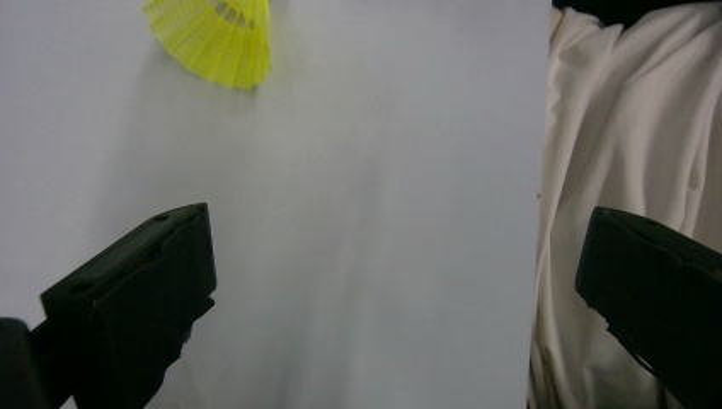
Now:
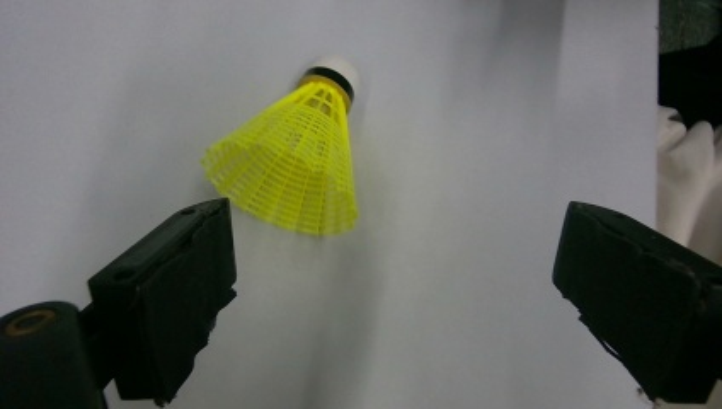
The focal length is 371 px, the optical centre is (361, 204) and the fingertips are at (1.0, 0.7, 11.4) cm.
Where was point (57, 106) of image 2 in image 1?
out of view
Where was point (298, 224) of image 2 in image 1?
[235, 80]
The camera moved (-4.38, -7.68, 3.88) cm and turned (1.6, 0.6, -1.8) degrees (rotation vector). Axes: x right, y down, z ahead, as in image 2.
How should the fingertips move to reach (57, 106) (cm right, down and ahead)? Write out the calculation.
Same point in image 1: out of view, so can't triangulate
Depth by eye ≈ 17.2 cm
Right of the camera ≈ -14.3 cm
Down from the camera ≈ -4.6 cm
Offset = (right, down, depth) − fingertips = (-14.3, -4.6, 17.2) − (1.0, 0.7, 11.4) = (-15.3, -5.3, 5.8) cm
Between the fingers? no
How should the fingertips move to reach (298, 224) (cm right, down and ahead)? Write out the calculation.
Same point in image 1: (235, 80)
Lens distortion: small
Without the rotation = (235, 80) rotated by (-1.6, -0.6, 1.8) degrees = (236, 87)
Shift in y = 87 − 224 = -137 px
Pixels from centre = 87 − 204 = -117 px
Depth = (focal length × move down − pixels from centre × move ahead) ÷ shift = (371 × (-7.68) − (-117) × 3.88) ÷ (-137) = (-2849.28 − (-453.96)) ÷ (-137) = -2395.32 ÷ (-137) = 17.5 cm
Right of the camera = (x − centre x) × depth ÷ focal length = (298 − 361) × 17.5 ÷ 371 = -3.0 cm
Down from the camera = (y − centre y) × depth ÷ focal length = (224 − 204) × 17.5 ÷ 371 = 0.9 cm
Offset = (right, down, depth) − fingertips = (-3.0, 0.9, 17.5) − (1.0, 0.7, 11.4) = (-4.0, 0.2, 6.1) cm
Between the fingers? no
